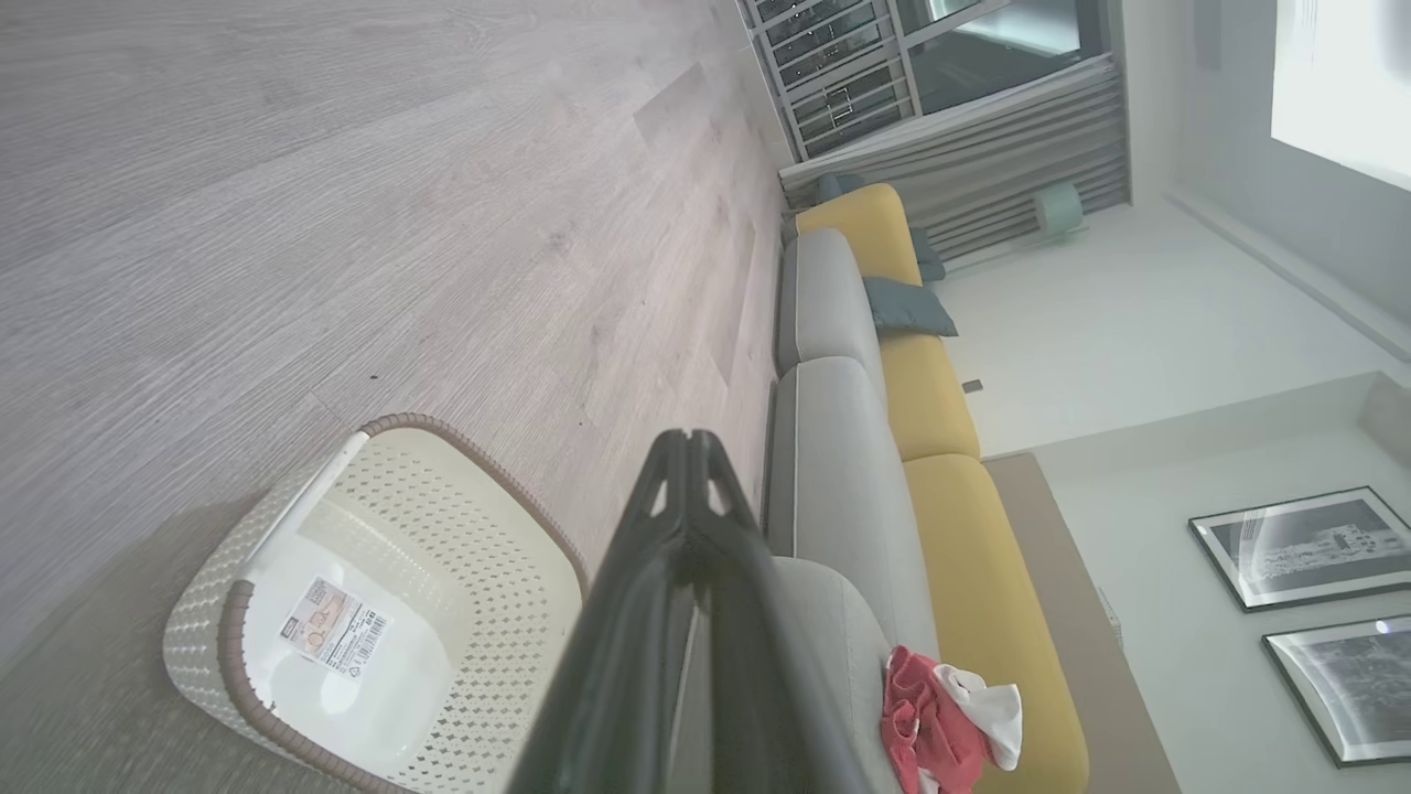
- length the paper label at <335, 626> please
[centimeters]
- 8.0cm
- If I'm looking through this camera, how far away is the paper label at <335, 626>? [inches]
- 17.9in
